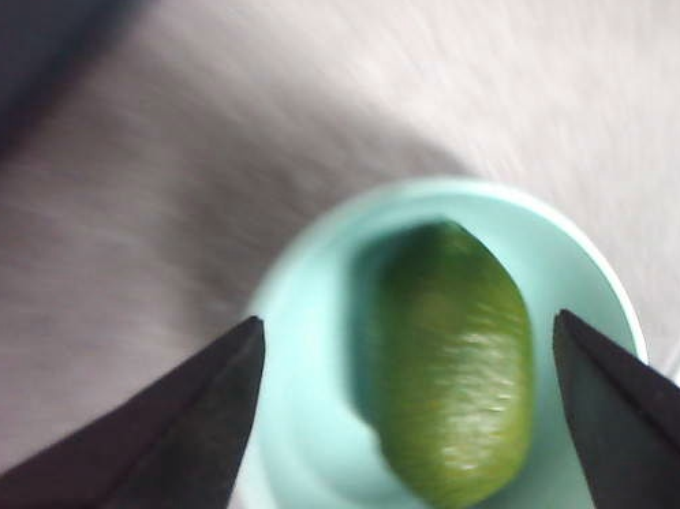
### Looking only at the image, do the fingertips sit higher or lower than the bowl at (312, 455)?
Higher

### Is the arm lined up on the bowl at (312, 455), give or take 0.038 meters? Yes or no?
No

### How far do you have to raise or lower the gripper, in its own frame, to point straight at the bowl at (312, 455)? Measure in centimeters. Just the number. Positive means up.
-8.4

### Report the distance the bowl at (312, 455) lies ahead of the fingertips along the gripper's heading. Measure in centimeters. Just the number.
5.4

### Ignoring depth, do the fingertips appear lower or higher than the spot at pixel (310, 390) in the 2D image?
Higher

